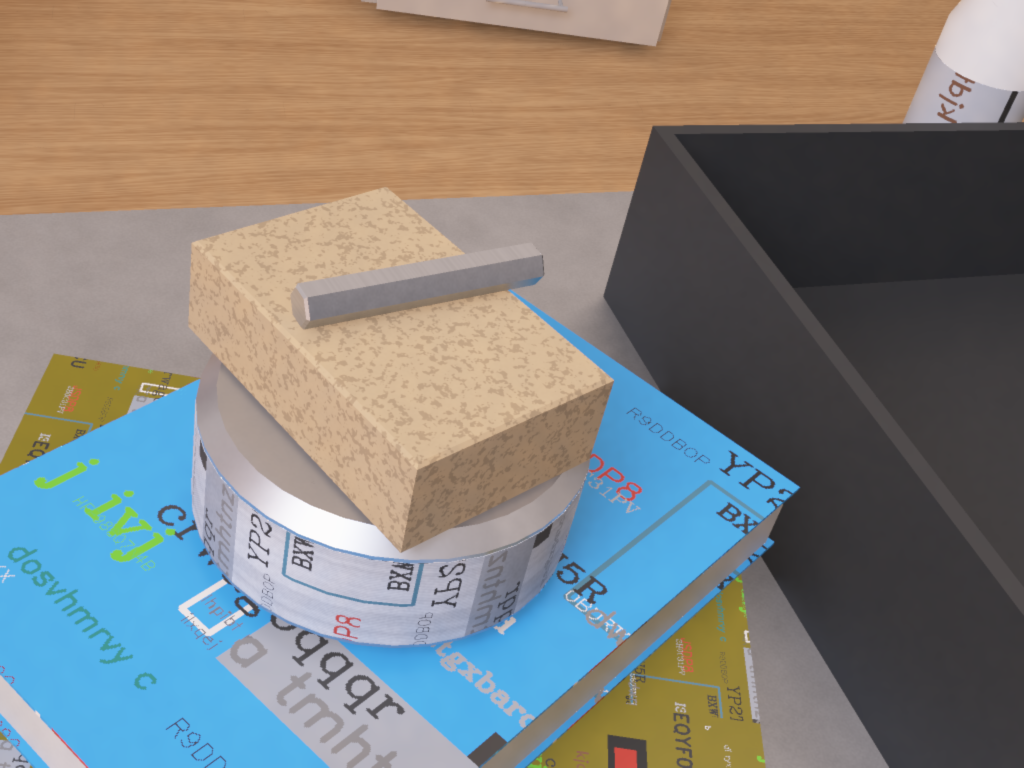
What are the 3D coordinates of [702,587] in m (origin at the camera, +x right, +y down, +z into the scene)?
(0.047, 0.050, 0.324)

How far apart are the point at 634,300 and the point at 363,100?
6.055 feet

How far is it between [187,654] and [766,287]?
0.214m

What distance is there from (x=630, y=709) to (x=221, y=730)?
0.316ft

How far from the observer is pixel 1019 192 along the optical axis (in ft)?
1.768

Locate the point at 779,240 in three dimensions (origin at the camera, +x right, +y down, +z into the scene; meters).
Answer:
(0.103, -0.055, 0.511)

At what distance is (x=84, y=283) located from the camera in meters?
0.456

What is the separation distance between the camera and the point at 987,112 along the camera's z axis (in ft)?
1.737

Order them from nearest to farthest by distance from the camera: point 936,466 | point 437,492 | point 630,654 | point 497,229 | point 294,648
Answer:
point 437,492, point 294,648, point 630,654, point 936,466, point 497,229

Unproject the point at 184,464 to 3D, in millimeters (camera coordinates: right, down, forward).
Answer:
(-75, 18, 304)

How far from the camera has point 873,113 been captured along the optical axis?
2.585 metres

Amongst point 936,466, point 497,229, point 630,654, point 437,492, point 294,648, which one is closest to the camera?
point 437,492

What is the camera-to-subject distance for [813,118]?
2.519 meters

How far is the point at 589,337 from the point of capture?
1.597 feet

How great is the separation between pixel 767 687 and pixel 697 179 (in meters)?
0.166

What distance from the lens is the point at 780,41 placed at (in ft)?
9.061

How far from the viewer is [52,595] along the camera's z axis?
10.60 inches

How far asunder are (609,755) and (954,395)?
0.263m

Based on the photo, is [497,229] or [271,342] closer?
[271,342]

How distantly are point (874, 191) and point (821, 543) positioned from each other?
18.0 centimetres

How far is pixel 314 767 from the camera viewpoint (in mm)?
251

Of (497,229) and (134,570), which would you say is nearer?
(134,570)
